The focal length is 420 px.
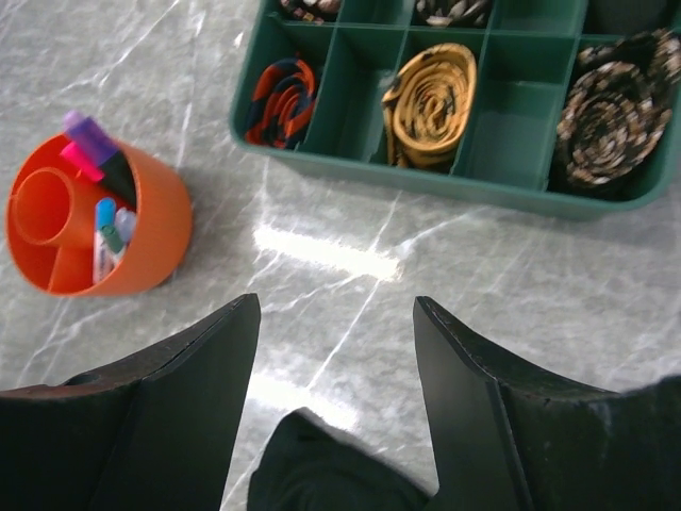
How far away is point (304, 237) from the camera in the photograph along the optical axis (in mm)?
394

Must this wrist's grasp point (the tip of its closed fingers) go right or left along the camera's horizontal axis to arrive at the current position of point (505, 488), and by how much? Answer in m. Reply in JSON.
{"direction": "right", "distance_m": 0.030}

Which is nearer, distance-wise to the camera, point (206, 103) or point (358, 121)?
point (358, 121)

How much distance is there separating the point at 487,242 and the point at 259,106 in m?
0.222

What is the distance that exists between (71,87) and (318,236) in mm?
396

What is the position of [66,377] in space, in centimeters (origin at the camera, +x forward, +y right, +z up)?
(46.2, -31.5, -13.9)

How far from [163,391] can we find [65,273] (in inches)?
14.32

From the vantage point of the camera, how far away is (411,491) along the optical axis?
32.2 centimetres

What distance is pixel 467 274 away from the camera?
0.344m

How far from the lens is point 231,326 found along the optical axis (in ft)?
0.383

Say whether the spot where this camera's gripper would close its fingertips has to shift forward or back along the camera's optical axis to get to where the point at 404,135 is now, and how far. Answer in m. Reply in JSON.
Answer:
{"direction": "forward", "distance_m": 0.160}

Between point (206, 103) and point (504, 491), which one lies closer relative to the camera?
point (504, 491)

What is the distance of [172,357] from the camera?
0.090 meters

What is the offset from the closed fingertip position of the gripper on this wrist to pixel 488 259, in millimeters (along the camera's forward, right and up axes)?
(191, 120, 14)

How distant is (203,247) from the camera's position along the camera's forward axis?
42.7cm

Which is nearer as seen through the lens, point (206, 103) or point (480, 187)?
point (480, 187)

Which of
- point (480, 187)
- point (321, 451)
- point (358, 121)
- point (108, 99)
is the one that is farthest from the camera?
point (108, 99)

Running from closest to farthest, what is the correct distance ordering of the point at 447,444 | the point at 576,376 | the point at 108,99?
1. the point at 447,444
2. the point at 576,376
3. the point at 108,99

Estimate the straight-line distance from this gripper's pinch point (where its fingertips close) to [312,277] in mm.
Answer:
238

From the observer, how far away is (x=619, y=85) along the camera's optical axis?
0.274 meters

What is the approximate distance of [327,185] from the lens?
0.393m

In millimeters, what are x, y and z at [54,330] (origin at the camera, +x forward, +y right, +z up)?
(476, -338, -89)

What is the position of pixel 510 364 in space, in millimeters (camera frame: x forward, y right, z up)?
(86, 33, -23)

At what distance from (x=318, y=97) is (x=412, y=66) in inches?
3.04

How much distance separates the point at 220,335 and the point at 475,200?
27.2cm

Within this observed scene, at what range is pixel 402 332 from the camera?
354 mm

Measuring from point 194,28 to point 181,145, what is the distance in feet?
0.455
